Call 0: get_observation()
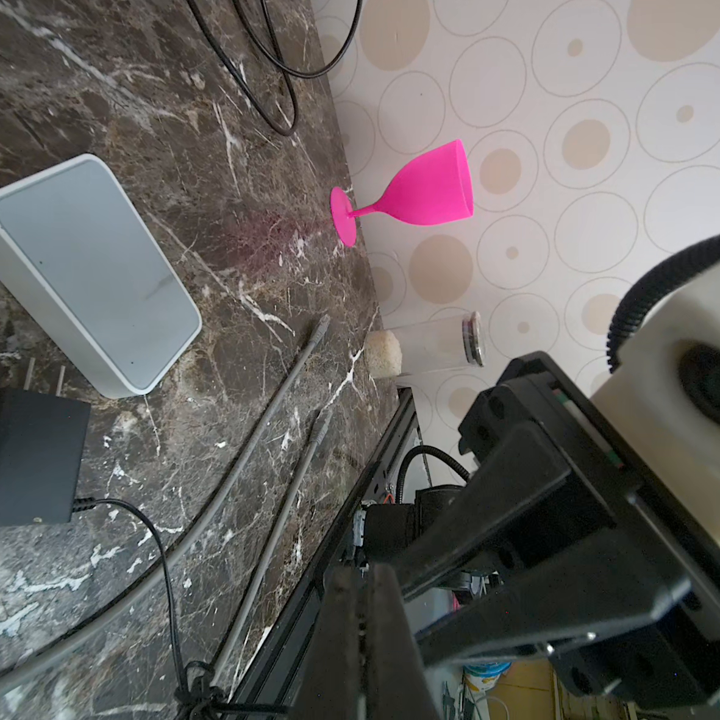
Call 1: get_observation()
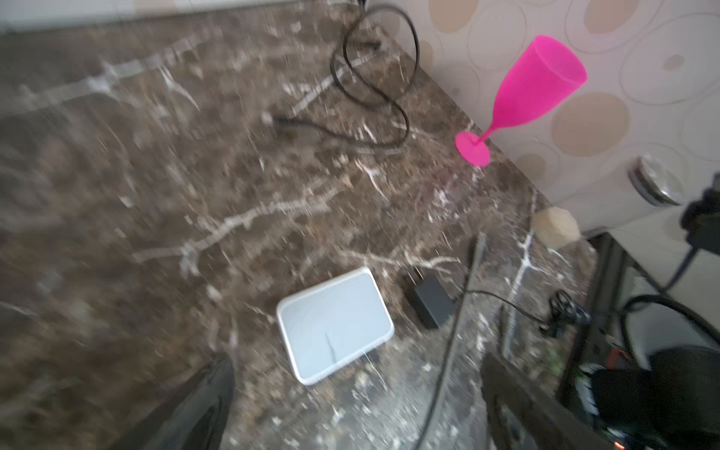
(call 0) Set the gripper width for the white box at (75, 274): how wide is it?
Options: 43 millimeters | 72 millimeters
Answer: 72 millimeters
